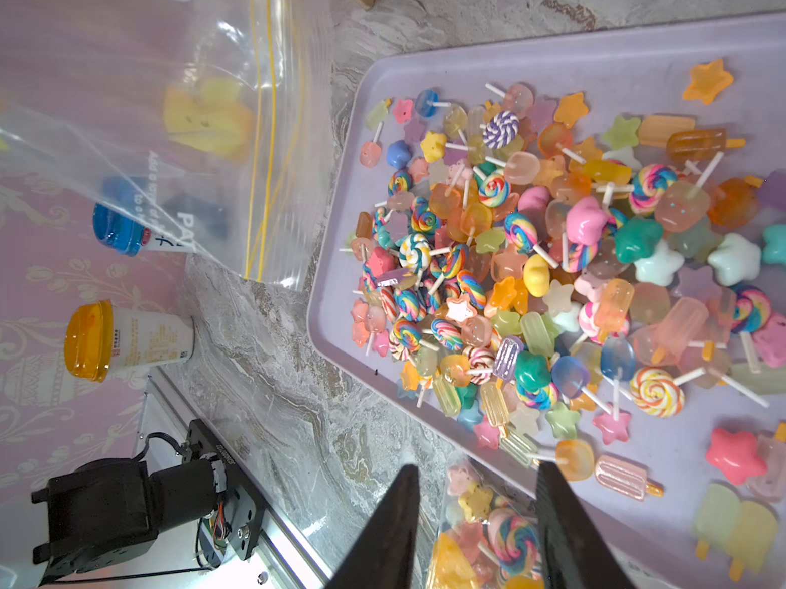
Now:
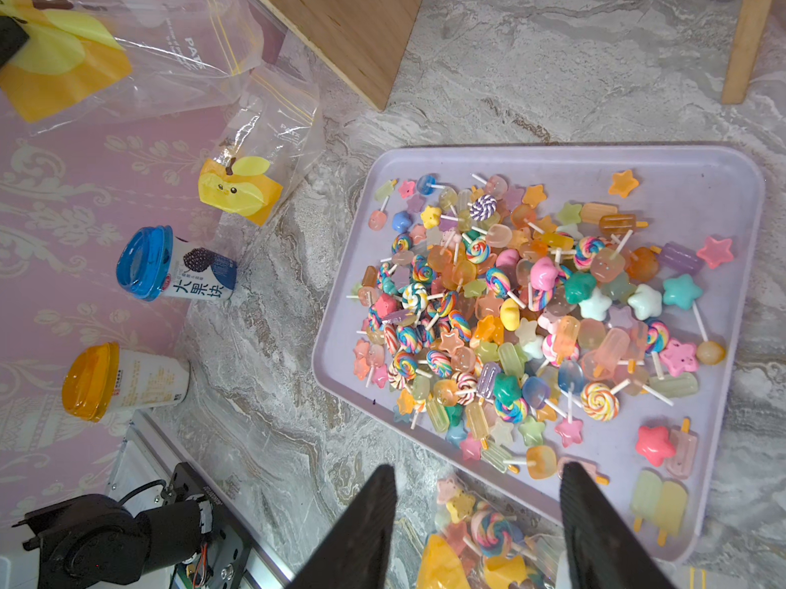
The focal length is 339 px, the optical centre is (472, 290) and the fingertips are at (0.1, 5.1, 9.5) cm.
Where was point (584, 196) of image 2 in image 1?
[644, 105]
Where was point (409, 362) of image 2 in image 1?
[410, 332]
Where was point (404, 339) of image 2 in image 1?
[403, 304]
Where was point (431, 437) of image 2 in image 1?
[440, 418]
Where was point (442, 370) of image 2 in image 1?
[451, 343]
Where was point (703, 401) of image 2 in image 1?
out of view
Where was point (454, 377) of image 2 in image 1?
[465, 352]
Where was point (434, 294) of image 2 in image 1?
[438, 248]
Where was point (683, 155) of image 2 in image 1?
out of view
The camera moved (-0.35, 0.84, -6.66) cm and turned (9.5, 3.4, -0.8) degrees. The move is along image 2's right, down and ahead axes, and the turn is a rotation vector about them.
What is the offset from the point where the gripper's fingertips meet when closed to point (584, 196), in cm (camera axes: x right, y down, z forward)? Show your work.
Match in image 1: (644, 105)
Lens distortion: small
With the camera's turn undone = (644, 105) rotated by (-9.5, -3.4, 0.8) degrees = (611, 178)
Parallax in x = 611 - 584 = 27 px
Pixels from centre = 611 - 472 = 139 px
Depth = (focal length * move right - pixels from centre * move ahead) / parallax = (339 * (-0.35) - 139 * (-6.66)) / 27 = (-118.65 - (-925.74)) / 27 = 807.09 / 27 = 29.9 cm
Right of the camera: about 9.8 cm
Down from the camera: about -7.8 cm
Offset = (right, down, depth) - fingertips = (9.8, -7.8, 29.9) - (0.1, 5.1, 9.5) = (9.7, -12.9, 20.4) cm
Would closing now pinch that exact spot? no
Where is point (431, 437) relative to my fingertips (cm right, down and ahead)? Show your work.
Match in image 1: (440, 418)
Lens distortion: small
With the camera's turn undone = (440, 418) rotated by (-9.5, -3.4, 0.8) degrees = (414, 488)
Parallax in y = 488 - 437 = 51 px
Pixels from centre = 488 - 290 = 198 px
Depth = (focal length * move down - pixels from centre * move ahead) / parallax = (339 * 0.84 - 198 * (-6.66)) / 51 = (284.76 - (-1318.68)) / 51 = 1603.44 / 51 = 31.4 cm
Right of the camera: about -3.9 cm
Down from the camera: about 12.7 cm
Offset = (right, down, depth) - fingertips = (-3.9, 12.7, 31.4) - (0.1, 5.1, 9.5) = (-4.0, 7.6, 21.9) cm
Would closing now pinch that exact spot? no
